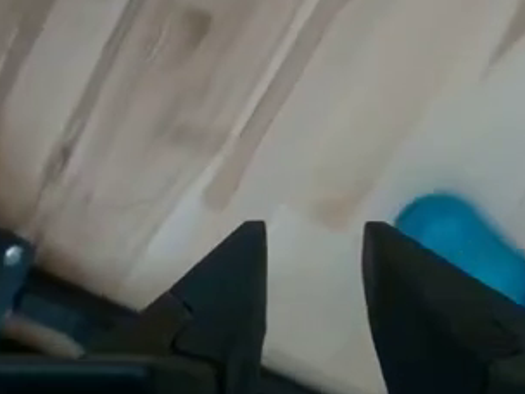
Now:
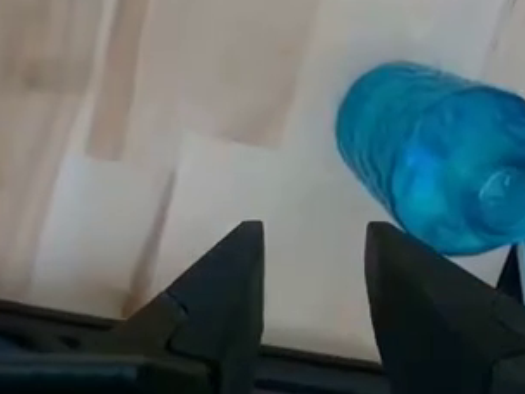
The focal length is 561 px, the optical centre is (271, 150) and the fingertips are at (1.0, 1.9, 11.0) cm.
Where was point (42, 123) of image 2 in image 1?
[174, 170]
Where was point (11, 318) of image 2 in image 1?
[99, 306]
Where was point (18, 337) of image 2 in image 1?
[103, 324]
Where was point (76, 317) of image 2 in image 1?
[130, 311]
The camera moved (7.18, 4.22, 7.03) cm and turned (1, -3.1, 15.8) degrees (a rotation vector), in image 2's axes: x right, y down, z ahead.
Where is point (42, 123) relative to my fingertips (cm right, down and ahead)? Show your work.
Match in image 1: (174, 170)
Lens distortion: small
Without the rotation = (174, 170) rotated by (-1, 3.1, -15.8) degrees = (215, 201)
Parallax in x = 215 - 42 = 173 px
Pixels from centre = 215 - 271 = -56 px
Depth = (focal length × move right - pixels from centre × move ahead) / parallax = (561 × 7.18 - (-56) × 7.03) / 173 = (4027.98 - (-393.68)) / 173 = 4421.66 / 173 = 25.6 cm
Right of the camera = (x - centre x) × depth / focal length = (42 - 271) × 25.6 / 561 = -10.4 cm
Down from the camera = (y - centre y) × depth / focal length = (123 - 150) × 25.6 / 561 = -1.2 cm
Offset = (right, down, depth) - fingertips = (-10.4, -1.2, 25.6) - (1.0, 1.9, 11.0) = (-11.4, -3.1, 14.6) cm
Would closing now pinch that exact spot? no
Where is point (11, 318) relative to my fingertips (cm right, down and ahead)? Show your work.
Match in image 1: (99, 306)
Lens distortion: small
Without the rotation = (99, 306) rotated by (-1, 3.1, -15.8) degrees = (180, 351)
Parallax in x = 180 - 11 = 169 px
Pixels from centre = 180 - 271 = -91 px
Depth = (focal length × move right - pixels from centre × move ahead) / parallax = (561 × 7.18 - (-91) × 7.03) / 169 = (4027.98 - (-639.73)) / 169 = 4667.71 / 169 = 27.6 cm
Right of the camera ≈ -12.9 cm
Down from the camera ≈ 8.4 cm
Offset = (right, down, depth) - fingertips = (-12.9, 8.4, 27.6) - (1.0, 1.9, 11.0) = (-13.9, 6.5, 16.6) cm
Would closing now pinch that exact spot? no
